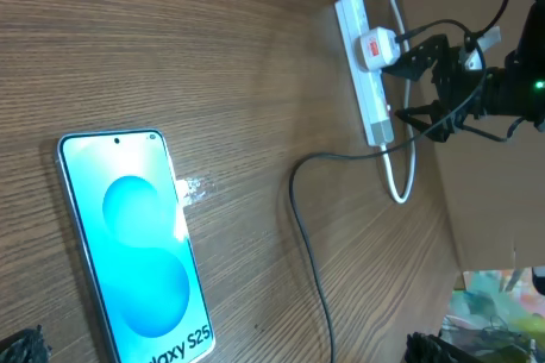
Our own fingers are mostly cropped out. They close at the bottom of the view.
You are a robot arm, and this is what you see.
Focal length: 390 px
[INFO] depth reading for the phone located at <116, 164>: 9 in.
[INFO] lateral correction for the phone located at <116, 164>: Left.
